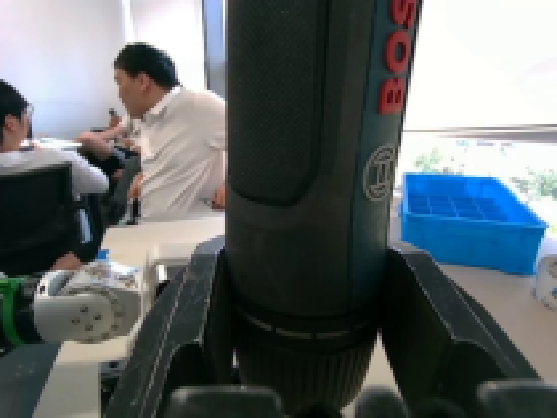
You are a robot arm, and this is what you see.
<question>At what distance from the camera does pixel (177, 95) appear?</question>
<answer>1.089 m</answer>
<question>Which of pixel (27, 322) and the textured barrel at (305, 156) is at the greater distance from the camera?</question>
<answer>pixel (27, 322)</answer>
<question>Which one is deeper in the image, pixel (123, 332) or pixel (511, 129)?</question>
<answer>pixel (511, 129)</answer>
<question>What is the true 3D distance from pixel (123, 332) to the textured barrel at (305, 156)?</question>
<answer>0.293 m</answer>
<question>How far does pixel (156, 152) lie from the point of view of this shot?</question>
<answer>1.140 m</answer>
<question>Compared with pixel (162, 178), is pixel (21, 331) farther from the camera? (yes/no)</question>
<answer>no</answer>
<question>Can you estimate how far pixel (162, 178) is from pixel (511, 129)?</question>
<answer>1.009 m</answer>
